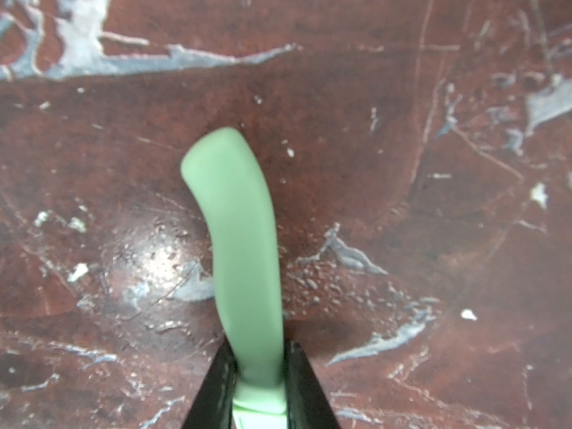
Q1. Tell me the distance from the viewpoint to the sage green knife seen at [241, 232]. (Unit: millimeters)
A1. I'd say 76 millimeters.

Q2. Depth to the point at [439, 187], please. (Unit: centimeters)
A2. 8.3 centimeters or so.

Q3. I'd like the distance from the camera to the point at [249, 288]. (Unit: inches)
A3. I'd estimate 3.2 inches.

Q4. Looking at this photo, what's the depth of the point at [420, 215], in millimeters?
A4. It's 86 millimeters away.

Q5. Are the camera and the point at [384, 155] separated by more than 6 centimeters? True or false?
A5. true

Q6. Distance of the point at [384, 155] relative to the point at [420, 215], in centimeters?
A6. That's roughly 2.1 centimeters.

